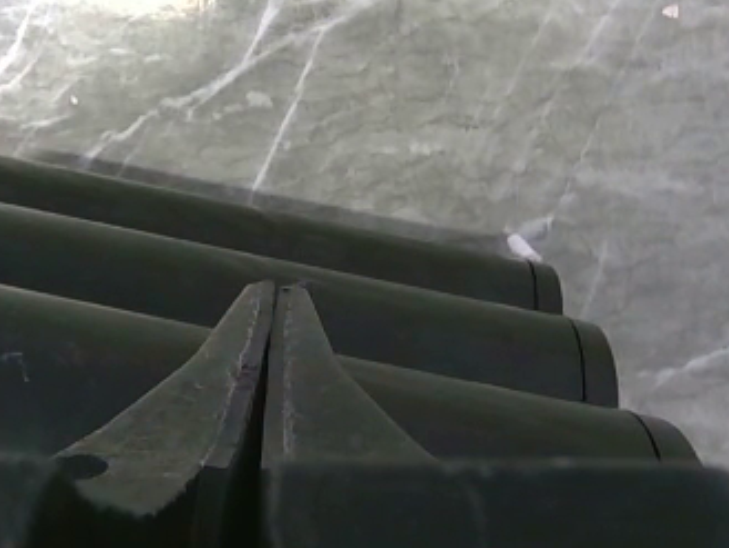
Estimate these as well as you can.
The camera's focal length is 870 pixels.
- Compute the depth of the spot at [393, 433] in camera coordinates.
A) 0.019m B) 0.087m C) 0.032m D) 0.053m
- B
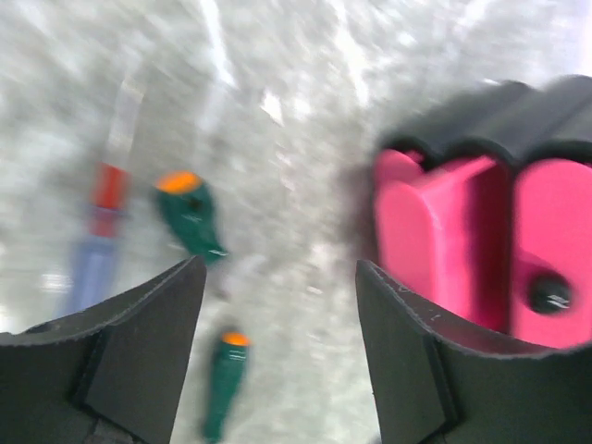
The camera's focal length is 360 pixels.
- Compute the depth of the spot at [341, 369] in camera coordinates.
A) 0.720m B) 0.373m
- B
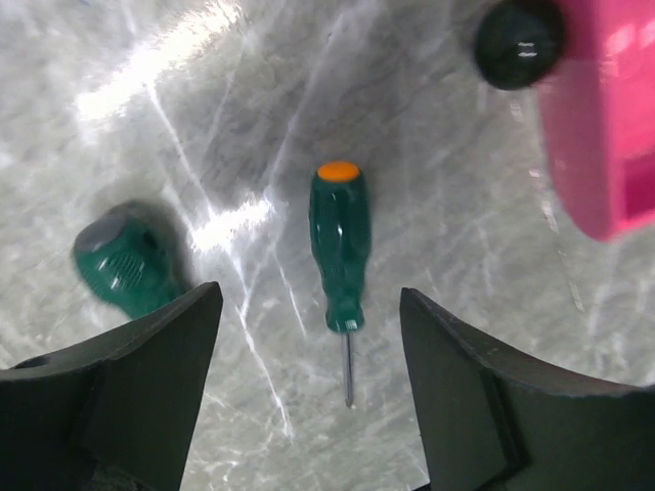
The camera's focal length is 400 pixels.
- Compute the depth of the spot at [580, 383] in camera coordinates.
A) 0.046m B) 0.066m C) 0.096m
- B
